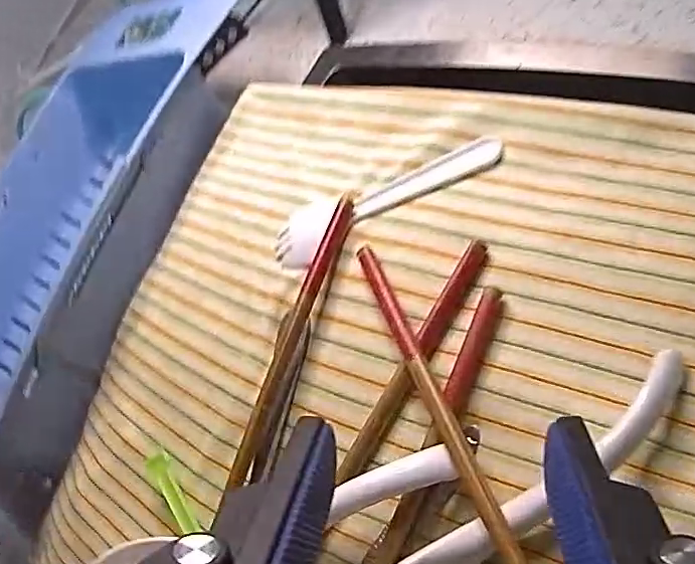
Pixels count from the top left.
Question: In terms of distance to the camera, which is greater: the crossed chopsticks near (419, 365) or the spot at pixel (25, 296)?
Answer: the spot at pixel (25, 296)

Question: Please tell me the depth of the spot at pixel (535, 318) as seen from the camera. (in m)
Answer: 0.208 m

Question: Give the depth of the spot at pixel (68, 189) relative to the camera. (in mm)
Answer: 447 mm

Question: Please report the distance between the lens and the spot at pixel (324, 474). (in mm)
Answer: 109 mm

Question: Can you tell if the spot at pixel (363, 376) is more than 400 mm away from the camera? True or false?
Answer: false

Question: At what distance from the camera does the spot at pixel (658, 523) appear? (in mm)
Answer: 79 mm

